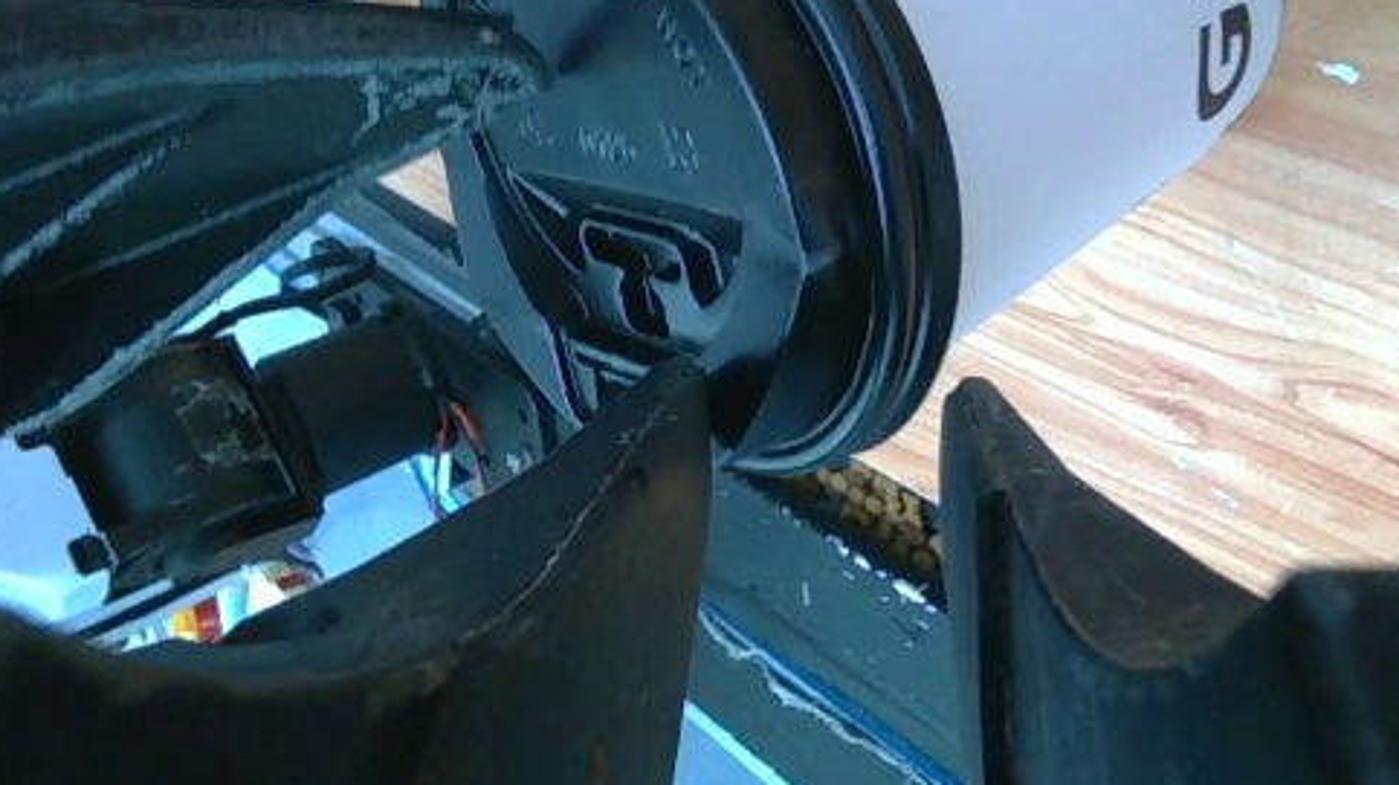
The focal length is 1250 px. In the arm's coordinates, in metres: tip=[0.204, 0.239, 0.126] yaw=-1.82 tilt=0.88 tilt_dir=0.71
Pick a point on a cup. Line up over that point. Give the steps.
Cup: pixel (899, 27)
Where the gripper would land: (824, 386)
Error right in the picture ≈ 0.005 m
Error up in the picture ≈ 0.042 m
Picture right, in the arm's axes = (cos(yaw), sin(yaw)) = (cos(-1.82), sin(-1.82)) = (-0.247, -0.969)
Picture up, in the arm's axes = (-sin(yaw), cos(yaw)) = (0.969, -0.247)
Move = error right × picture right + error up × picture up = 0.005 × (-0.247, -0.969) + 0.042 × (0.969, -0.247) = (0.039, -0.015) m
Target = tip + move = (0.204, 0.239) + (0.039, -0.015) = (0.243, 0.224) m
Distance to move = √(0.039² + (-0.015)²) = 0.042 m
Lined up to begin with (within 0.02 m)? 0.042 ≥ 0.02, so no
